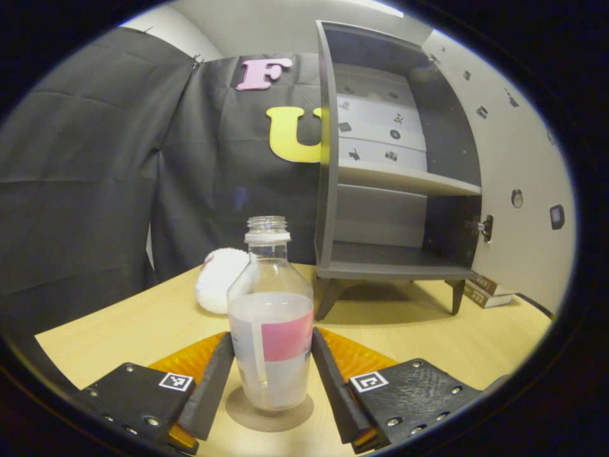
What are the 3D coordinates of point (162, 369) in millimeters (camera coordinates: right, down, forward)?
(-72, 88, 62)

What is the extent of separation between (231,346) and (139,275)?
0.91 meters

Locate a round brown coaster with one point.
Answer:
[268,423]

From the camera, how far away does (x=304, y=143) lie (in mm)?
785

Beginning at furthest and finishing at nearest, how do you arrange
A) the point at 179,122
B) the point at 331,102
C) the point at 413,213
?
the point at 179,122 > the point at 413,213 > the point at 331,102

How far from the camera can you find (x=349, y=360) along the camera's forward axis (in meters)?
0.09

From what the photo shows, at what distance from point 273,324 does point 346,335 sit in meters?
0.33

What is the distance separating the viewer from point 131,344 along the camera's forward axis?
0.631 feet

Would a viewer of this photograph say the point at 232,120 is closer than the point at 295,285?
No

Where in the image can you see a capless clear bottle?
(270, 343)

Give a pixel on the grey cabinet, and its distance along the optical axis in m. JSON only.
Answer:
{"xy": [394, 254], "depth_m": 0.502}

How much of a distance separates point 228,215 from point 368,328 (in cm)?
72.0

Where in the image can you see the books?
[484,296]

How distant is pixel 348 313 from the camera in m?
0.44

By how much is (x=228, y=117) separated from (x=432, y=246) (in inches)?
40.79

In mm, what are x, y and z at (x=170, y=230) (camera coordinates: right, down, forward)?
(-630, 11, 812)

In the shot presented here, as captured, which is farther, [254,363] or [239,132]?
[239,132]

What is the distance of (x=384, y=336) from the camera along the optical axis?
1.125ft

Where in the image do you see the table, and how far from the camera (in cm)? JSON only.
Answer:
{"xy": [134, 330], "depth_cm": 23.1}

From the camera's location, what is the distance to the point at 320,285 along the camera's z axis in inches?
23.74

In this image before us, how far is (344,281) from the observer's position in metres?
0.40

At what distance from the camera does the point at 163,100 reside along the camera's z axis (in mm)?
658
